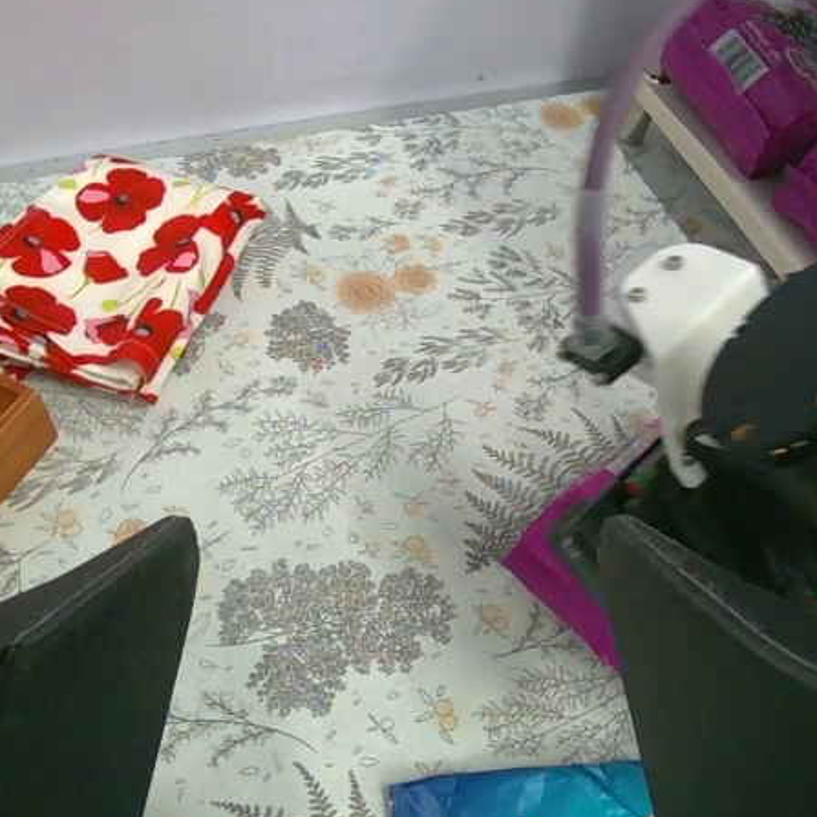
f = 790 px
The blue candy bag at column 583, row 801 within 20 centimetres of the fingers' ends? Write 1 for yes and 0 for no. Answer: 0
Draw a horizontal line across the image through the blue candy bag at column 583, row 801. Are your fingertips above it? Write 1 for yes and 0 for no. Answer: 1
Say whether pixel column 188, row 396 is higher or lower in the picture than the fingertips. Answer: higher
